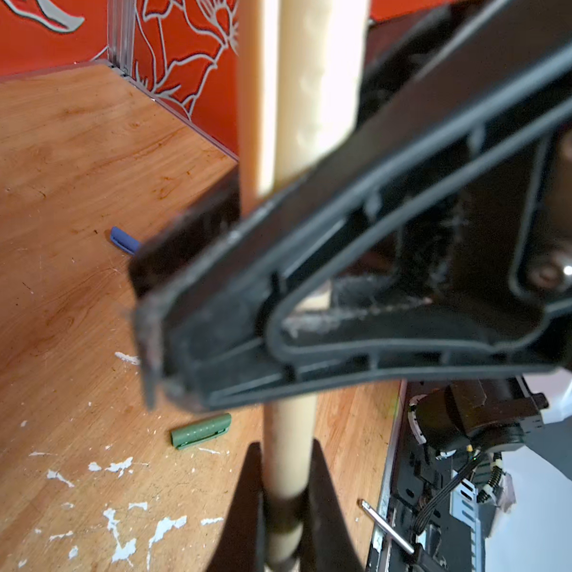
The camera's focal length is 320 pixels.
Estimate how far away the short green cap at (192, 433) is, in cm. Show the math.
Physical size ≈ 5.7 cm
Opposite edges: (170, 441), (231, 421)
Apparent size = √((231 − 170)² + (441 − 421)²) = 64 px
Depth = focal length × physical size ÷ apparent size = 320 × 5.7 ÷ 64 = 28.5 cm
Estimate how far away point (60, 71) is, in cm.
53.8
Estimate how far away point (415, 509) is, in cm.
34.8
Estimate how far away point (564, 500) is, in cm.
43.8
